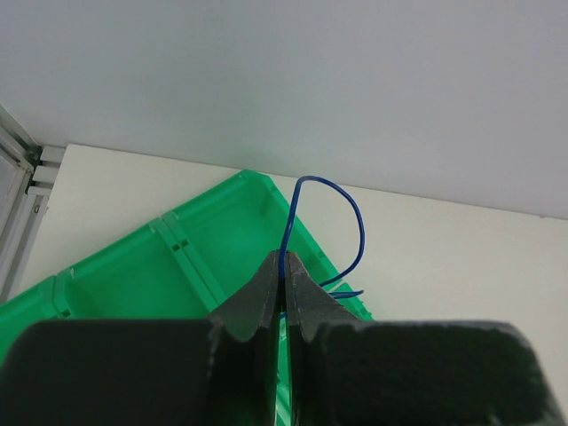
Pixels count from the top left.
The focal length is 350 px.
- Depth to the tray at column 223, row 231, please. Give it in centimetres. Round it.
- roughly 43 centimetres
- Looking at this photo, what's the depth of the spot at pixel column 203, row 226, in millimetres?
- roughly 429 millimetres
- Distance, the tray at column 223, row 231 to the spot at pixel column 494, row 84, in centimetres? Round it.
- roughly 32 centimetres
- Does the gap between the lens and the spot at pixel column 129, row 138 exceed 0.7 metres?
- no
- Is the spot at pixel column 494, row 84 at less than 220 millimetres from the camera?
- no
